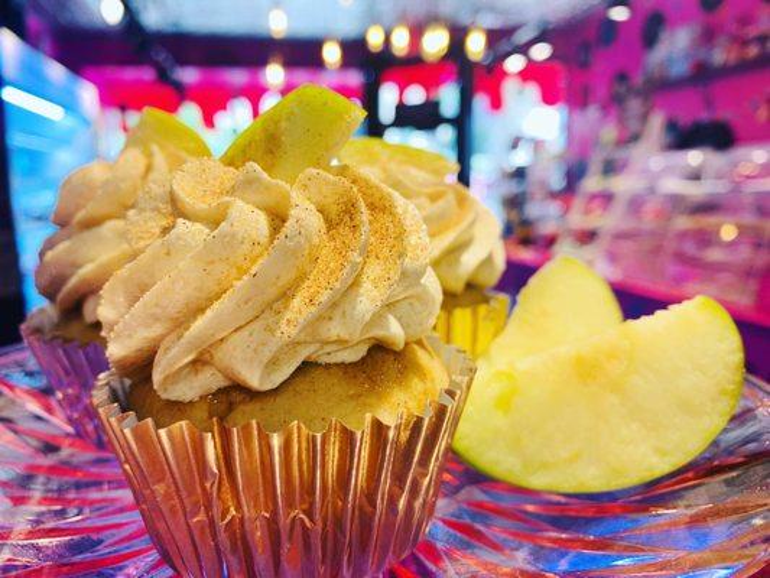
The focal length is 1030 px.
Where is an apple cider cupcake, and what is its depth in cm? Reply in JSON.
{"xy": [97, 250], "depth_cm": 25.5}
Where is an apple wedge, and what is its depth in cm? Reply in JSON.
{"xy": [610, 403], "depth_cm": 21.9}
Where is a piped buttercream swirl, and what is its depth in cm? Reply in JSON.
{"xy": [269, 281], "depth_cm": 18.3}
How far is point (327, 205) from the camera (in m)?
0.195
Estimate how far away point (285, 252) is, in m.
0.183
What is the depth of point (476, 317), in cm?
28.3
